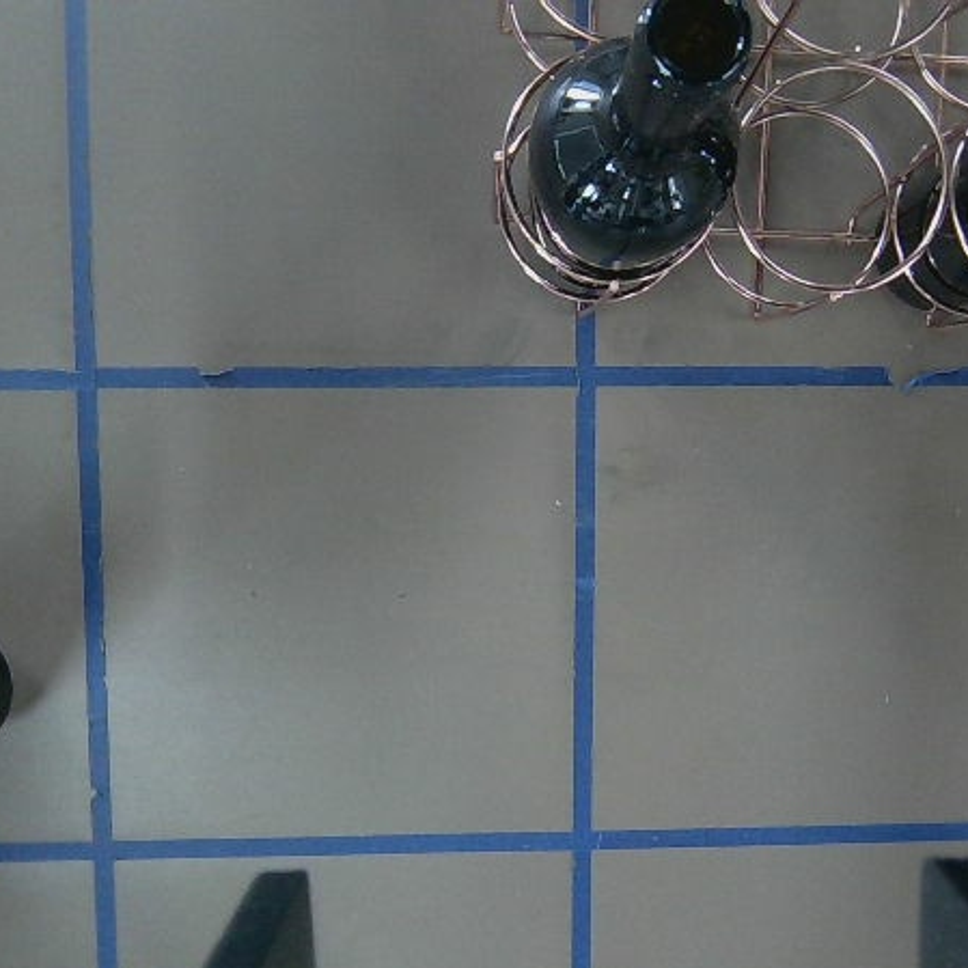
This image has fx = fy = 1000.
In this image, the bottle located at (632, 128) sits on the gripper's right.
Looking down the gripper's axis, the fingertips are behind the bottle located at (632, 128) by 144 millimetres.
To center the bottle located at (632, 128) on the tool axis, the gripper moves 16 millimetres to the right and 159 millimetres up.
